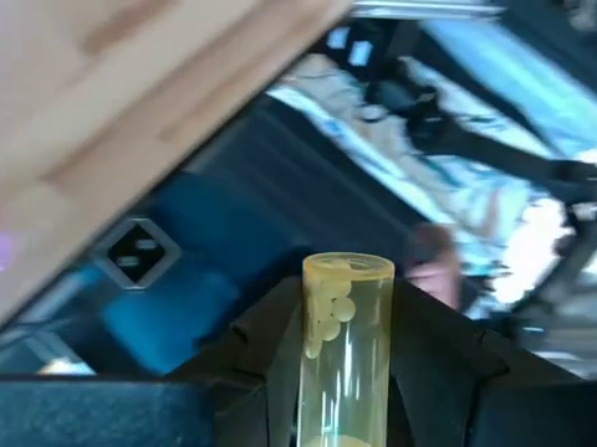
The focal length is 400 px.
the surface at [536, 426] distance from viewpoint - 47 millimeters
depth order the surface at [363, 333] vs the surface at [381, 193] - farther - The surface at [381, 193]
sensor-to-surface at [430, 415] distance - 75 millimeters
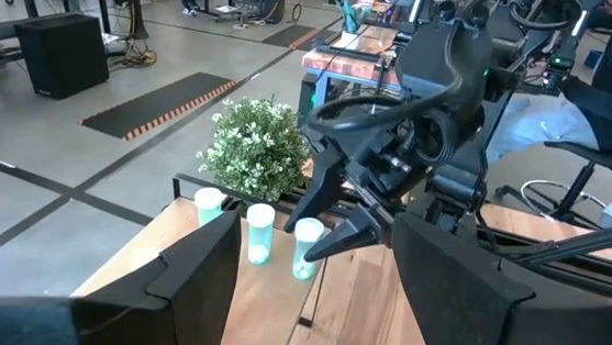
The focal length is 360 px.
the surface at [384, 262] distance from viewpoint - 592 millimeters
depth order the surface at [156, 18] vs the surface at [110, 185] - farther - The surface at [156, 18]
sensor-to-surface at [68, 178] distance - 1965 millimeters
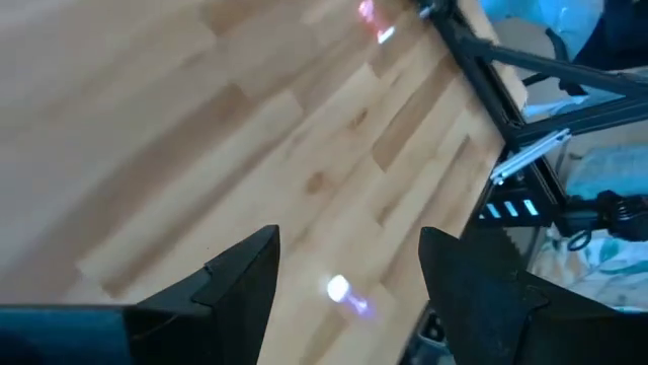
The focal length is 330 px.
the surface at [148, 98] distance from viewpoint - 317 millimeters
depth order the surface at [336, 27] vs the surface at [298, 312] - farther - The surface at [336, 27]
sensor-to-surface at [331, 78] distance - 442 millimeters
